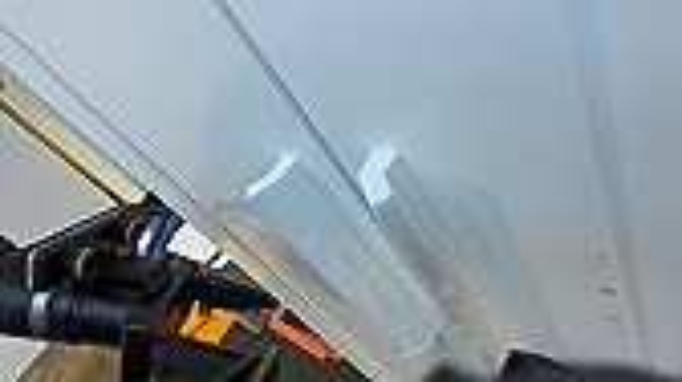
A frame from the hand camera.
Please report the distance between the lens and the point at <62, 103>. 35.5 centimetres.
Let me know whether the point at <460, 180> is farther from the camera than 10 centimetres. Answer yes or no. Yes.
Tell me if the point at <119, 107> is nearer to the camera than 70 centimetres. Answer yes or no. Yes.
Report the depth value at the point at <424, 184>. 15.5 centimetres.
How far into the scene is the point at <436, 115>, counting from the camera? 12.4 centimetres.
